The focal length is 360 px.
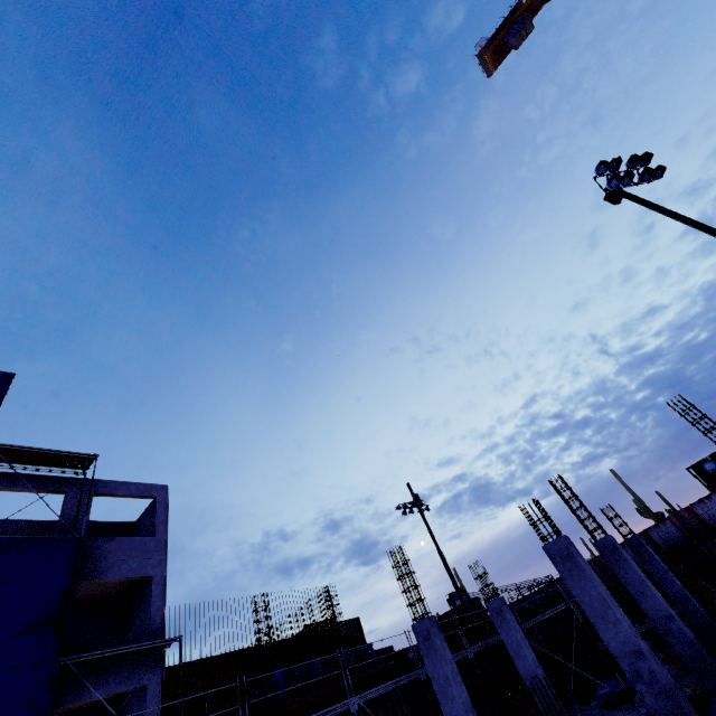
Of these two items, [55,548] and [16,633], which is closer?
[16,633]

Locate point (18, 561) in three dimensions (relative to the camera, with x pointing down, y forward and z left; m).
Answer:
(7.24, 12.77, 12.11)

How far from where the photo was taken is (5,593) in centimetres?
1200

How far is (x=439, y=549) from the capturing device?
87.2ft

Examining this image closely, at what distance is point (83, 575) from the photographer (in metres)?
15.1

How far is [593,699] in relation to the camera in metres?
23.8

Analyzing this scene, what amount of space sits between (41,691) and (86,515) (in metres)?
5.78

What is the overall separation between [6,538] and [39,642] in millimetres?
3833

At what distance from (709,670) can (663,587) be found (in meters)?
5.34

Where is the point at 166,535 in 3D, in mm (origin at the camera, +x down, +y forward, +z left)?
(9078, 18328, 9823)

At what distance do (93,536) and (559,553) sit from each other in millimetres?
22865

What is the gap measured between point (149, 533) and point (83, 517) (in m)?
3.97

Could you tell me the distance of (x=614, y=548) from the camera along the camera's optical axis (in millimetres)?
12266

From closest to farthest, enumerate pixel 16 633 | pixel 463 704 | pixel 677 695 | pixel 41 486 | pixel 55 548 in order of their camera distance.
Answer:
pixel 677 695 → pixel 463 704 → pixel 16 633 → pixel 55 548 → pixel 41 486

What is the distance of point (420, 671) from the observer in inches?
577

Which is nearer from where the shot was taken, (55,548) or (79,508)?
(55,548)

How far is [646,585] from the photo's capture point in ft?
37.6

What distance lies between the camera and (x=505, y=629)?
1376 cm

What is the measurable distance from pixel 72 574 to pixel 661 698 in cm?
1807

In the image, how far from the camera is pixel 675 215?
45.0ft

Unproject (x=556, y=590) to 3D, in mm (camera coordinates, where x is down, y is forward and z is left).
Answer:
(21500, 33156, -18391)

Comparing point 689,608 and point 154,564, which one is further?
point 154,564

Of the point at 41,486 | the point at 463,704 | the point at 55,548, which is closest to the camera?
the point at 463,704
